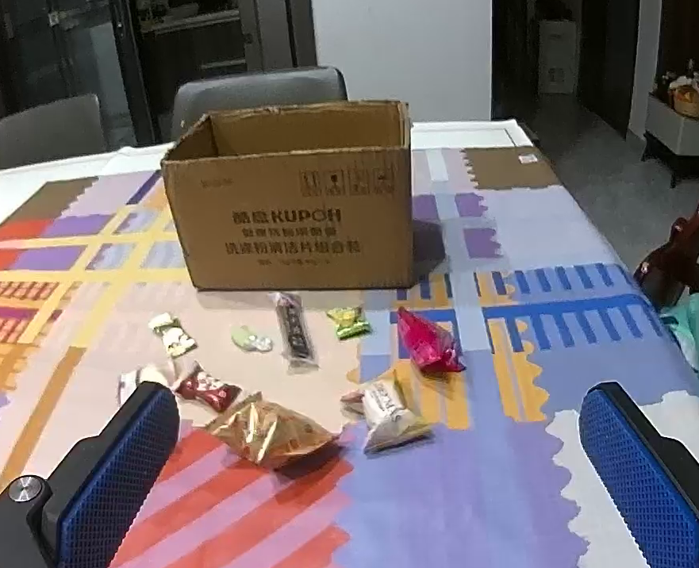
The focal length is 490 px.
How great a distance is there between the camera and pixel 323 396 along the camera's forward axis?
0.39 m

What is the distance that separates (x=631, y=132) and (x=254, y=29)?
222.4 cm

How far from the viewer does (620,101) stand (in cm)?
258.3

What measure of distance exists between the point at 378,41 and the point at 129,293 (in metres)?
1.28

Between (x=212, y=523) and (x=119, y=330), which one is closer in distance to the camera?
(x=212, y=523)

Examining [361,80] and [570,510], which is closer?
[570,510]

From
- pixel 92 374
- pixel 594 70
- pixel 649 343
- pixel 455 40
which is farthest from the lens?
pixel 594 70

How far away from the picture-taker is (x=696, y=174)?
6.819 ft

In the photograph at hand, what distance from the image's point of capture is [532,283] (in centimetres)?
47.2

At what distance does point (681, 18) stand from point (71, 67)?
2.94 m

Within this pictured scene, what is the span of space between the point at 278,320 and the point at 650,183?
7.690ft

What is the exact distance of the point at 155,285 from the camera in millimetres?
532

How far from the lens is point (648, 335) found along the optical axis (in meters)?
0.39

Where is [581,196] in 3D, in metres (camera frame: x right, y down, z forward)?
(1.066, -0.391, 2.053)

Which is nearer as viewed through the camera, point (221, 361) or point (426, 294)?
point (221, 361)

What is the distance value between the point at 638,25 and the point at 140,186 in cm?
275.3

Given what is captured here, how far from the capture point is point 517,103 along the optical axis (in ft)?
10.51

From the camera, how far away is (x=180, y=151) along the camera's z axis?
46.4 centimetres

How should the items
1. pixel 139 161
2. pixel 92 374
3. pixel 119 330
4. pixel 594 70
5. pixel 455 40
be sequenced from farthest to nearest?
pixel 594 70
pixel 455 40
pixel 139 161
pixel 119 330
pixel 92 374

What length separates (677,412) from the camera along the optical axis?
1.042ft

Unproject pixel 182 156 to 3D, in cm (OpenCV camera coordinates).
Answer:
(-17.3, -12.8, 47.2)

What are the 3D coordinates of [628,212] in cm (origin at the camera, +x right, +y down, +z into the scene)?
(123.5, -29.9, 190.2)

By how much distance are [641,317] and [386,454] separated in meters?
0.28
